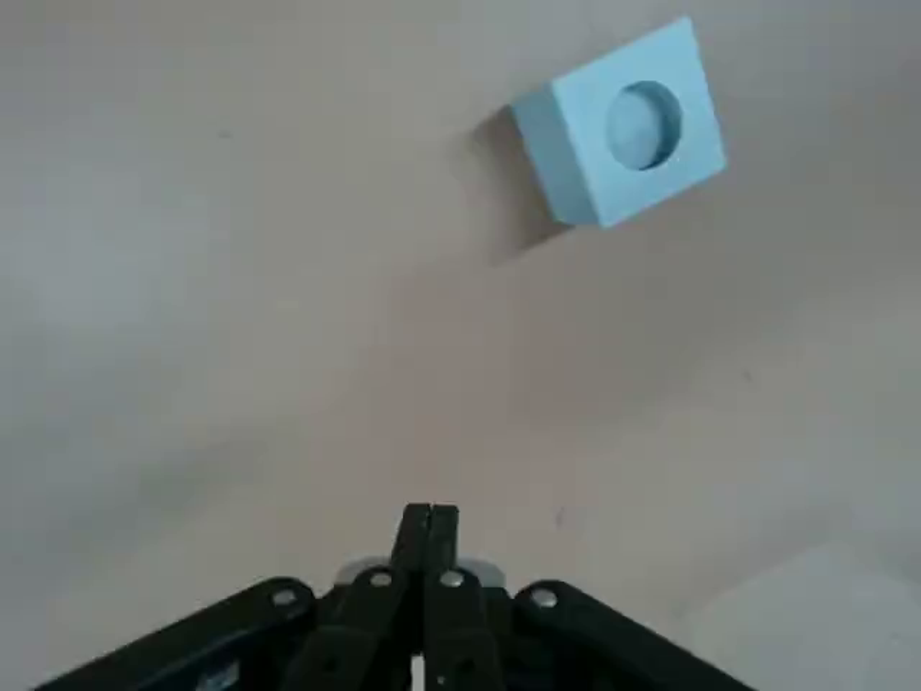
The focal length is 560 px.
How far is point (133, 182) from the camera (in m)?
0.355
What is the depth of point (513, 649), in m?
0.080
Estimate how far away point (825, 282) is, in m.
0.472
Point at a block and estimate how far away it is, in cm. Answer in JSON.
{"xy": [622, 133], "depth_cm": 33.6}
